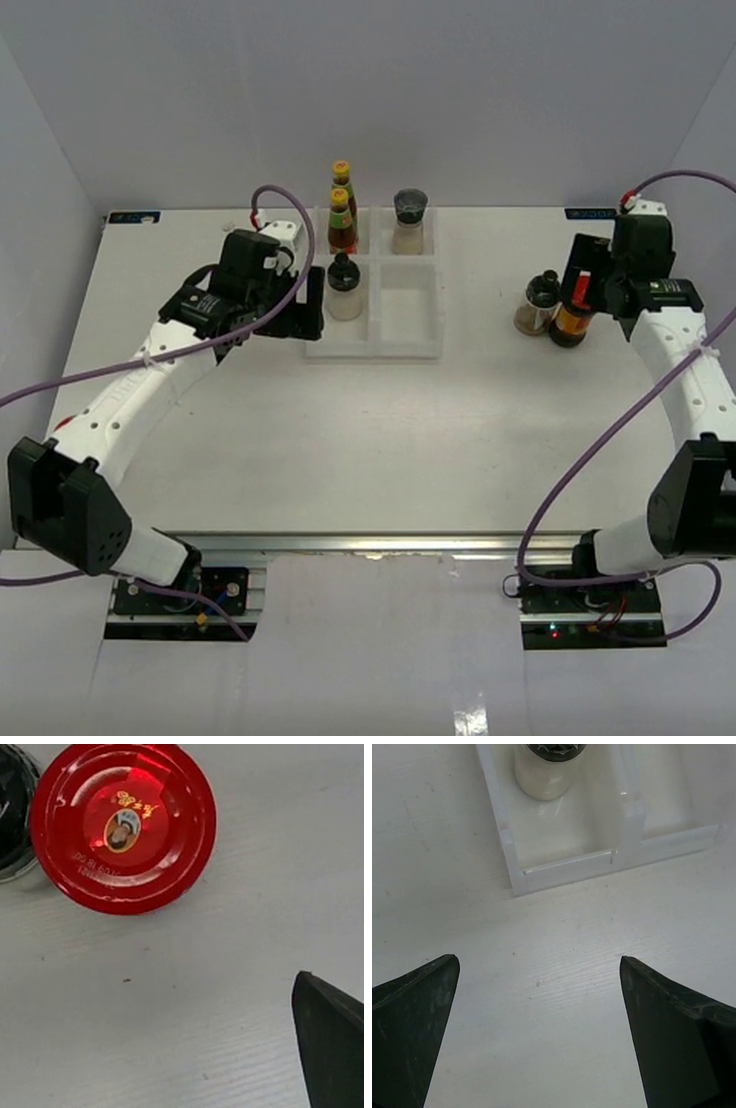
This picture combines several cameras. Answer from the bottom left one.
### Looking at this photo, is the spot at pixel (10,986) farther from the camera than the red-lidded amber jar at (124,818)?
Yes.

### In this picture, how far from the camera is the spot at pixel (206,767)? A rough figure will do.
About 13 inches.

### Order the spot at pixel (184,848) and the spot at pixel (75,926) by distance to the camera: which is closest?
The spot at pixel (184,848).

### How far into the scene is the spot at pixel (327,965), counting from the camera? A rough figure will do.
About 13 inches.

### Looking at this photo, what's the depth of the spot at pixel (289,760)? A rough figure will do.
About 13 inches.

